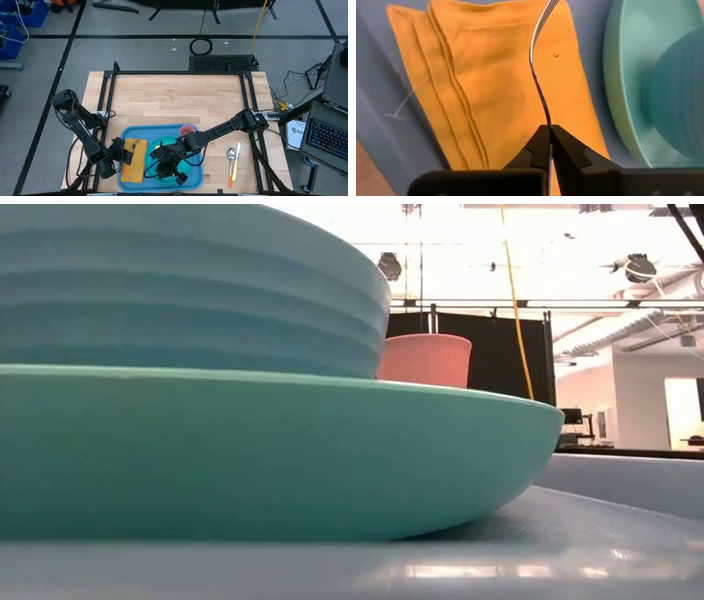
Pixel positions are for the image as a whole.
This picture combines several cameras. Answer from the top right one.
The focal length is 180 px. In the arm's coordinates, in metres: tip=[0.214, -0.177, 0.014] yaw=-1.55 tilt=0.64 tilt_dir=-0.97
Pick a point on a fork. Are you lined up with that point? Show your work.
Fork: at (533, 71)
Where the gripper would land, going straight down: (530, 126)
Offset right in the image ≈ 0.003 m
Offset up in the image ≈ 0.039 m
Image right, in the arm's axes = (cos(yaw), sin(yaw)) = (cos(-1.55), sin(-1.55)) = (0.021, -1.000)
Image up, in the arm's axes = (-sin(yaw), cos(yaw)) = (1.000, 0.021)
Move = offset right × image right + offset up × image up = 0.003 × (0.021, -1.000) + 0.039 × (1.000, 0.021) = (0.039, -0.002) m
New position = tip + move = (0.214, -0.177) + (0.039, -0.002) = (0.253, -0.179) m
Length of the move = √(0.039² + (-0.002)²) = 0.039 m
Lined up (within 0.02 m)? 0.039 ≥ 0.02, so no
